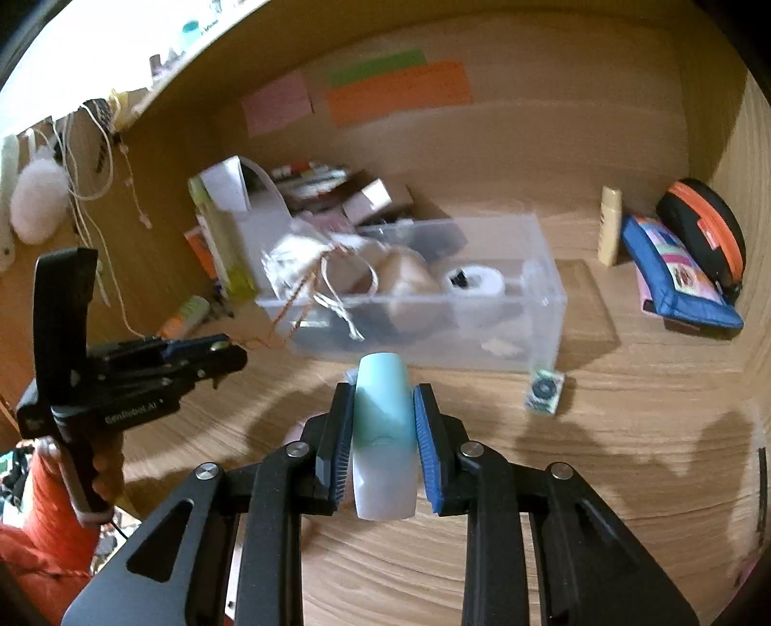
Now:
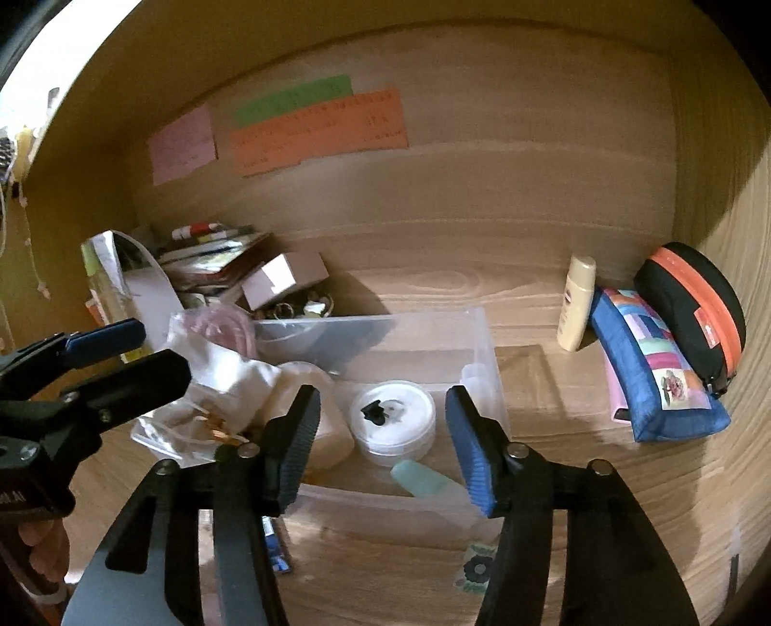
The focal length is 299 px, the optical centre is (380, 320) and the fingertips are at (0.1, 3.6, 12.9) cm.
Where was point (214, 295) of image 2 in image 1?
[320, 213]
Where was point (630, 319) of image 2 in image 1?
[650, 232]
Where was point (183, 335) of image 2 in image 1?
[308, 225]
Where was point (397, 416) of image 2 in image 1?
[476, 283]
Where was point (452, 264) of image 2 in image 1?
[510, 193]
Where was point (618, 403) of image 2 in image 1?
[644, 296]
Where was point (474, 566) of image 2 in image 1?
[540, 387]
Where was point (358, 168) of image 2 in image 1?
[433, 119]
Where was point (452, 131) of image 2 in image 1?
[506, 92]
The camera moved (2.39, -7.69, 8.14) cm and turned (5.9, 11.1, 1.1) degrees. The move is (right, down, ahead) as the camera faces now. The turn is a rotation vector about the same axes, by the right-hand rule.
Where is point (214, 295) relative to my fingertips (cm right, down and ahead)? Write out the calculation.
Same point in image 1: (320, 213)
Lens distortion: too large to triangulate
Estimated depth ≈ 28.9 cm
Right of the camera ≈ -18.1 cm
Down from the camera ≈ -2.8 cm
Offset = (right, down, depth) - fingertips = (-18.1, -2.8, 28.9) - (0.1, 3.6, 12.9) = (-18.2, -6.4, 16.0) cm
Would the fingertips close on that exact spot? no
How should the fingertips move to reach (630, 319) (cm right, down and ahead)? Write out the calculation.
Same point in image 1: (650, 232)
Lens distortion: too large to triangulate
Estimated depth ≈ 20.1 cm
Right of the camera ≈ 22.7 cm
Down from the camera ≈ -0.1 cm
Offset = (right, down, depth) - fingertips = (22.7, -0.1, 20.1) - (0.1, 3.6, 12.9) = (22.6, -3.7, 7.2) cm
Would the fingertips close on that exact spot? no
